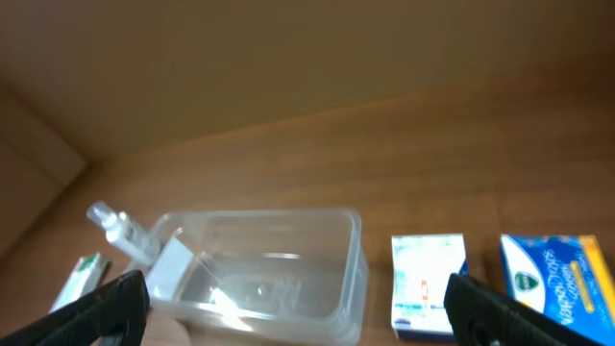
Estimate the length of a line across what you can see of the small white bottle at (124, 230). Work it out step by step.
True size ≈ 4.9 cm
Edge pixels: (113, 244), (133, 220)
Apparent size = sqrt((133 - 113)^2 + (244 - 220)^2) = 31 px
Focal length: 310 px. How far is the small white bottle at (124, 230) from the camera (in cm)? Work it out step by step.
Depth = focal length * true size / apparent size = 310 * 4.9 / 31 = 49.0 cm
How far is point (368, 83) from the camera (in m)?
0.651
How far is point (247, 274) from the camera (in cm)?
47.2
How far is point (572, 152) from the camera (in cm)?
42.4
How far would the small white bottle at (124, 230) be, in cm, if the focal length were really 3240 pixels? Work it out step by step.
Depth = focal length * true size / apparent size = 3240 * 4.9 / 31 = 512.1 cm
